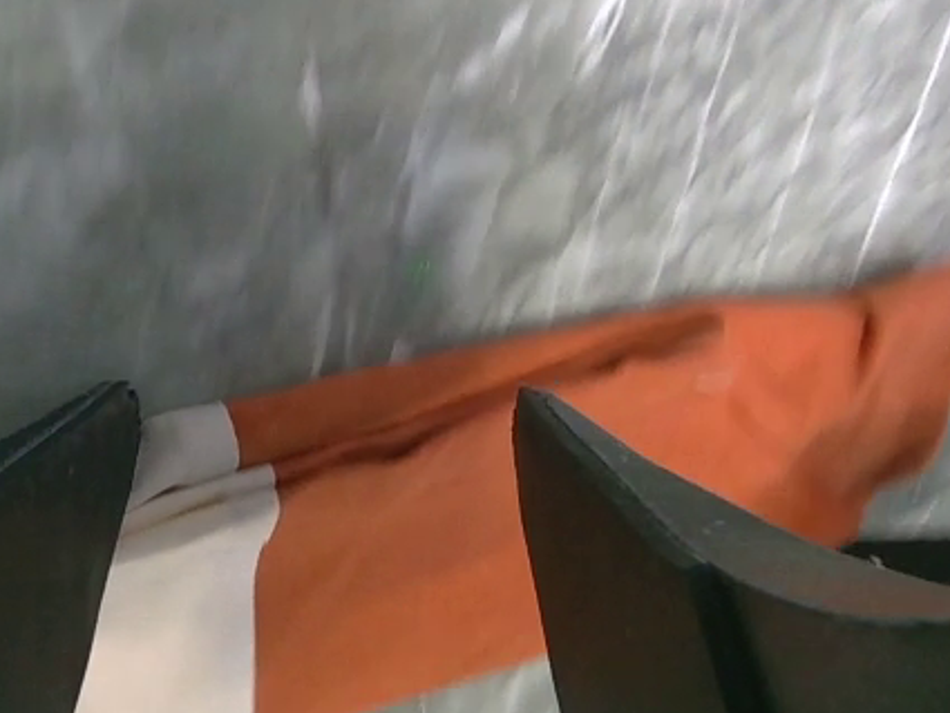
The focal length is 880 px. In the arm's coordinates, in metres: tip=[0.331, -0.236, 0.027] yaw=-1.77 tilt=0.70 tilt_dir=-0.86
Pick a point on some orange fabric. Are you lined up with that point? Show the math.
Orange fabric: pixel (792, 405)
Where the gripper would land if lowered straight down: (280, 365)
Gap right in the picture ≈ 0.139 m
Gap up in the picture ≈ -0.036 m
Picture right, in the arm's axes = (cos(yaw), sin(yaw)) = (cos(-1.77), sin(-1.77)) = (-0.198, -0.980)
Picture up, in the arm's axes = (-sin(yaw), cos(yaw)) = (0.980, -0.198)
Move = gap right × picture right + gap up × picture up = 0.139 × (-0.198, -0.980) + (-0.036) × (0.980, -0.198) = (-0.063, -0.129) m
New position = tip + move = (0.331, -0.236) + (-0.063, -0.129) = (0.268, -0.365) m
Length of the move = √((-0.063)² + (-0.129)²) = 0.144 m
Lined up (within 0.02 m)? 0.144 ≥ 0.02, so no
